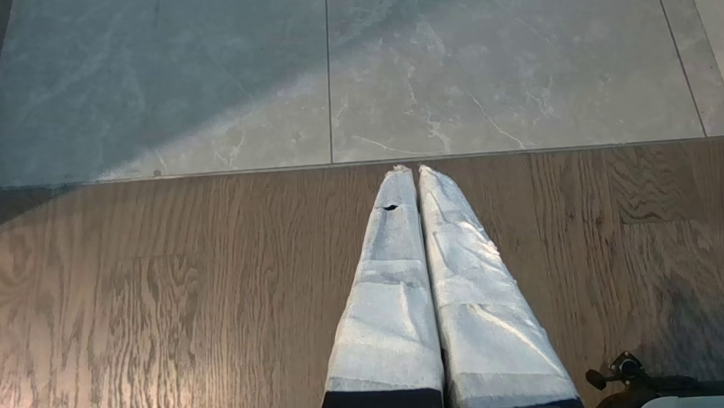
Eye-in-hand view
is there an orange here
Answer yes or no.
no
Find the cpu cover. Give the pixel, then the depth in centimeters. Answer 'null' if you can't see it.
null
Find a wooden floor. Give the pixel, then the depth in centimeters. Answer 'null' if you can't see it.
125,304, 70.9cm
